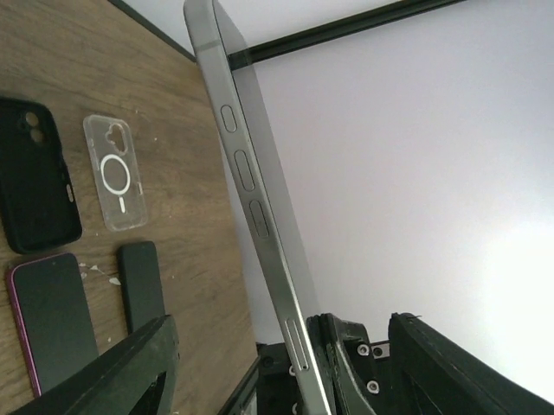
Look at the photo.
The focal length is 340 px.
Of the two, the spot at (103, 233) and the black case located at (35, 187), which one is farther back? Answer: the spot at (103, 233)
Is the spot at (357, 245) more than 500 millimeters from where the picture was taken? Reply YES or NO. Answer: YES
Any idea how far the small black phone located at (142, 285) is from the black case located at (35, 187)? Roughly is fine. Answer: 19 centimeters
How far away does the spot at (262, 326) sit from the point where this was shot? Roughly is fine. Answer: 88 centimeters
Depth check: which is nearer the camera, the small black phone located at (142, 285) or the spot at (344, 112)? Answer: the small black phone located at (142, 285)
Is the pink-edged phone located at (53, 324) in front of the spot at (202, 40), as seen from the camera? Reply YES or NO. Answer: NO
